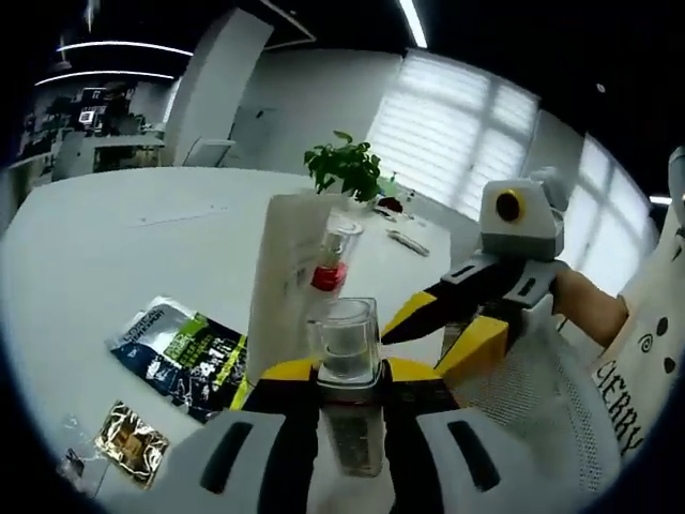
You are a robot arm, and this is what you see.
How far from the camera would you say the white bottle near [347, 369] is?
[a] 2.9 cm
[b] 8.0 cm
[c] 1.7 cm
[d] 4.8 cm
[b]
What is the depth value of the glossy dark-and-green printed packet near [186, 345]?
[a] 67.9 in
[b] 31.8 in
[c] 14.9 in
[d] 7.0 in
[d]
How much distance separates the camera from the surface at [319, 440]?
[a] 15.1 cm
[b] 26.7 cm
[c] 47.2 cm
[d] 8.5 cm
[a]
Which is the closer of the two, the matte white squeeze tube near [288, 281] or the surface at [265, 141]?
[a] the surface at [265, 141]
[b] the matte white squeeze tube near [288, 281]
[b]
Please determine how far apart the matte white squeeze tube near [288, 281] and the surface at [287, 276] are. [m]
0.004 m.
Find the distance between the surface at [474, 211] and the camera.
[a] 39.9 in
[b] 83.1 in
[b]
